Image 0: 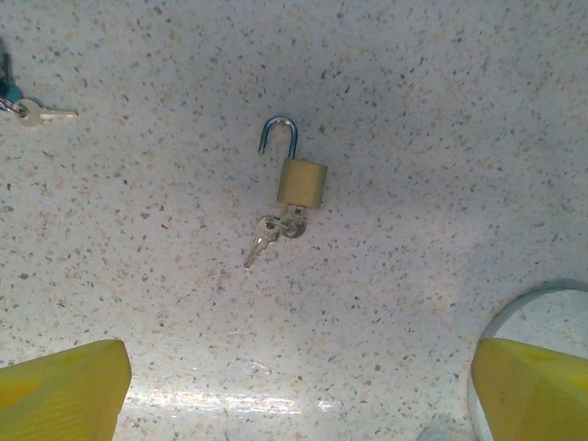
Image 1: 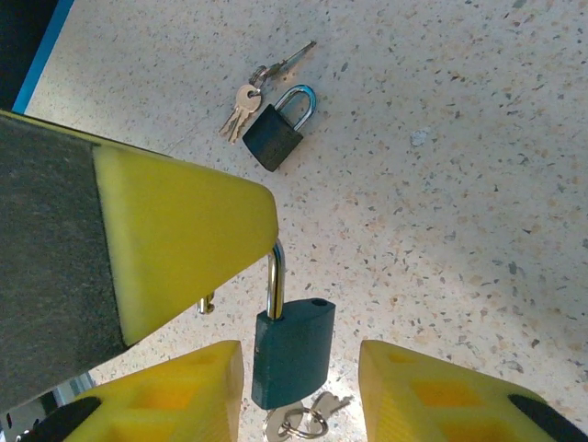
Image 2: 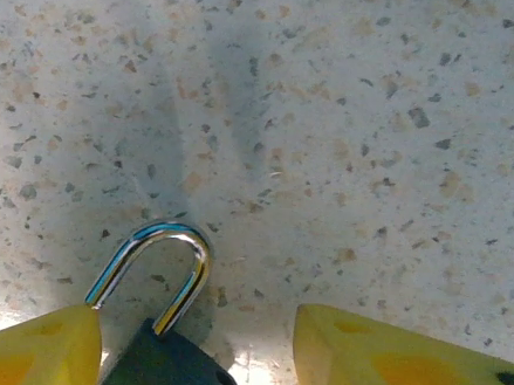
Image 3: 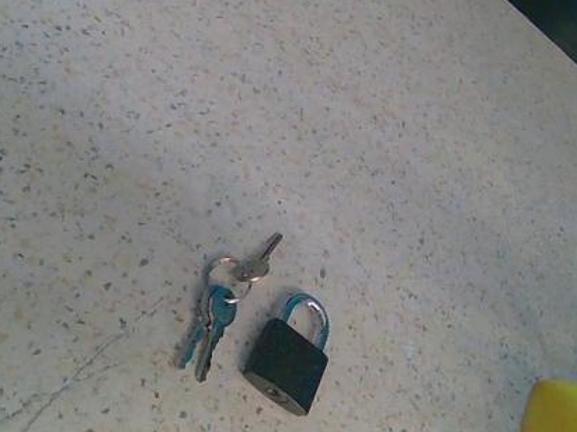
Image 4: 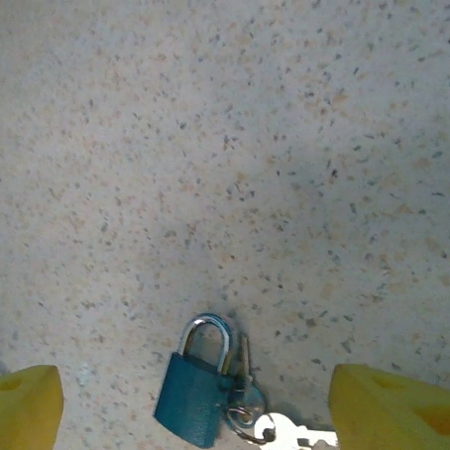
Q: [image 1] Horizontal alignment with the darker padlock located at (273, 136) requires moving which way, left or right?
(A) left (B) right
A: A
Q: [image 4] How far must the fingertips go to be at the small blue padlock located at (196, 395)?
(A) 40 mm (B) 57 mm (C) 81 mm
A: A
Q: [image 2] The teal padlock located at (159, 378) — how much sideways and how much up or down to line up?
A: 7 mm to the left, 6 mm down
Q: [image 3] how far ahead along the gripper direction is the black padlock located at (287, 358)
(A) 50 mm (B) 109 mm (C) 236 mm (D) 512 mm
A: B
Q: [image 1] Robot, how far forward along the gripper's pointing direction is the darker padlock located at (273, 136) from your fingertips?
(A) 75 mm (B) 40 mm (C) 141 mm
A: C
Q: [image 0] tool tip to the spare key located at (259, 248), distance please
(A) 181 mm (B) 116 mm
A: B
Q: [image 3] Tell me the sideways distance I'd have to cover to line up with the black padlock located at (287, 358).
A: 16 mm to the right
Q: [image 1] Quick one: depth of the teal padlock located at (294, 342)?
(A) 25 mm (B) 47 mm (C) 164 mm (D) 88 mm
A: D
